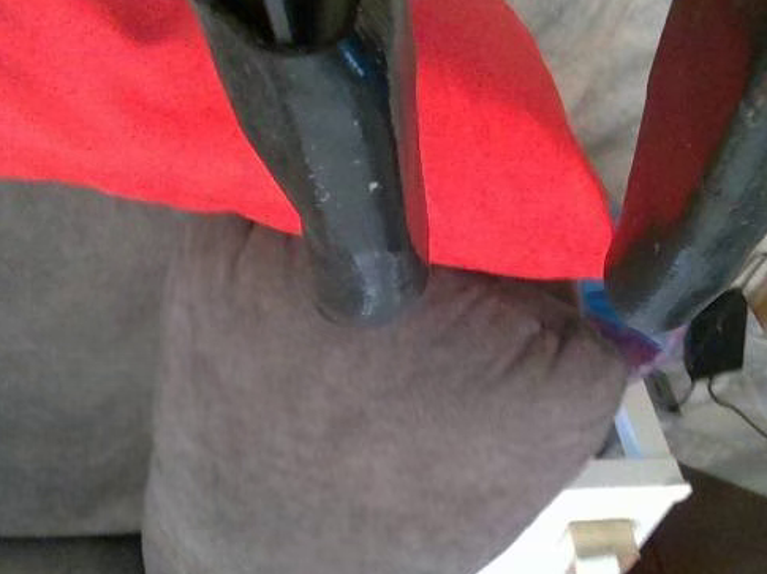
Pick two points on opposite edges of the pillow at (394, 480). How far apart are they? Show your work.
Actual size: about 25.1 cm
Edge pixels: (156, 427), (537, 513)
Apparent size = sqrt((537 - 156)^2 + (513 - 427)^2) = 391 px
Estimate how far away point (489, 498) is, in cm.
35.5
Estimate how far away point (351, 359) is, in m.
0.30
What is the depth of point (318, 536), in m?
0.38
